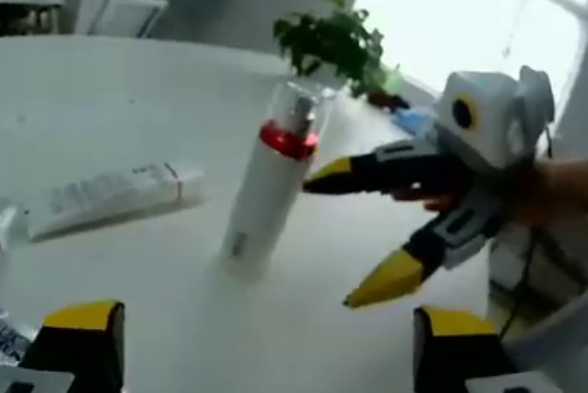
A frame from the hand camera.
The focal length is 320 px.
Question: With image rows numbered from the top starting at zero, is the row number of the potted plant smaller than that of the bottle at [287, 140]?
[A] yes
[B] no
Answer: [A] yes

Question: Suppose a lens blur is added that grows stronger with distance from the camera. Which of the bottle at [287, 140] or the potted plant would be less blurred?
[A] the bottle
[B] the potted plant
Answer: [A] the bottle

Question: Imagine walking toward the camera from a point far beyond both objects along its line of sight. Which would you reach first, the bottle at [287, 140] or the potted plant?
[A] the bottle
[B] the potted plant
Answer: [B] the potted plant

